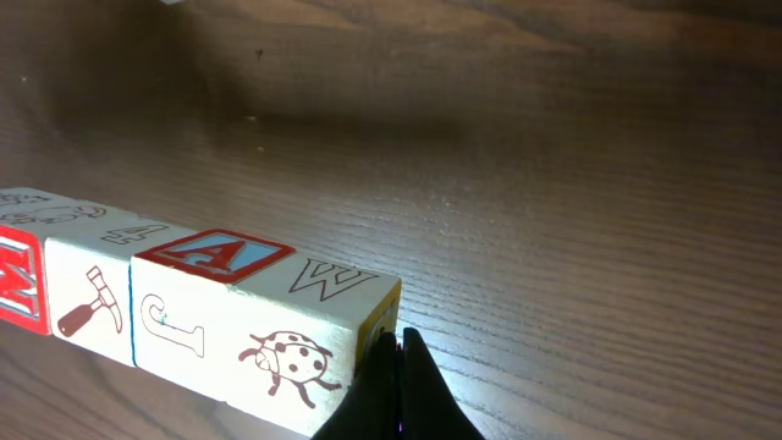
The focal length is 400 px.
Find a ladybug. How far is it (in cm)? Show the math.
Location: (288, 355)
Edge pixels: (255, 348), (333, 389)
Size in pixels = sqrt((333 - 255)^2 + (389 - 348)^2) = 88 px
Real size: about 2.0 cm
Depth = focal length * real size / size in pixels = 400 * 2.0 / 88 = 9.1 cm
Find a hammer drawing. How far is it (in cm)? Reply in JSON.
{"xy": [77, 318], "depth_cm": 10.5}
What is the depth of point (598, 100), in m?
0.174
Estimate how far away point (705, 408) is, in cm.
17.1
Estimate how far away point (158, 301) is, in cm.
9.6
